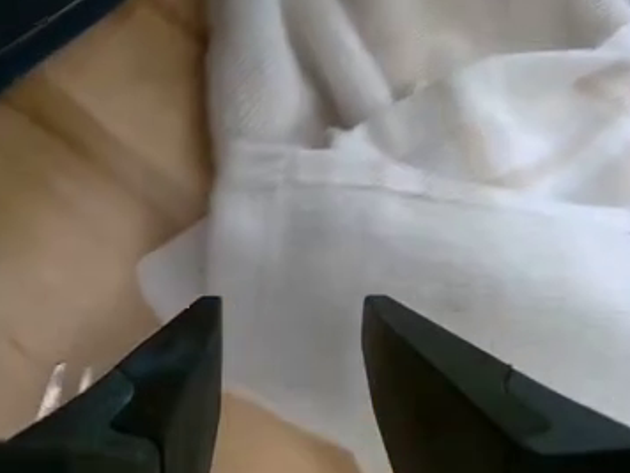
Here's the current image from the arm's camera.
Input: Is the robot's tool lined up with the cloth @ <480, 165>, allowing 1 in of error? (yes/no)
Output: No
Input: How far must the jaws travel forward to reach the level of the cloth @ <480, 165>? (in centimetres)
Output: Roughly 4.8 cm.
